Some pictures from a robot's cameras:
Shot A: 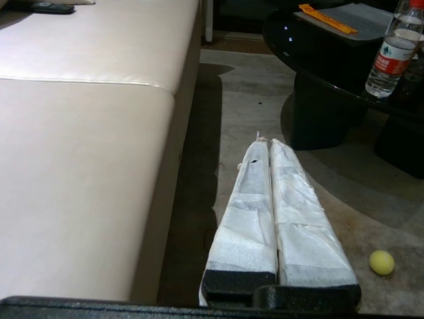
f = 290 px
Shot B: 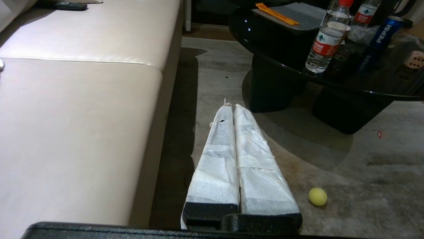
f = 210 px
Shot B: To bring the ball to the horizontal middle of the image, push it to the left.
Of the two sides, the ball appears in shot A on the right.
